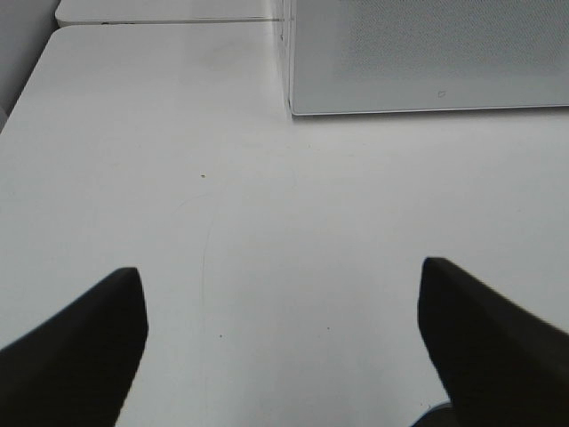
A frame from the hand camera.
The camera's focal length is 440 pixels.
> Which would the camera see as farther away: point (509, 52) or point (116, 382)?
Point (509, 52).
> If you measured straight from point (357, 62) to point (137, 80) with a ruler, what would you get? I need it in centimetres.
Approximately 31.3 cm.
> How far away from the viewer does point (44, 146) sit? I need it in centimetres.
Approximately 52.6 cm.
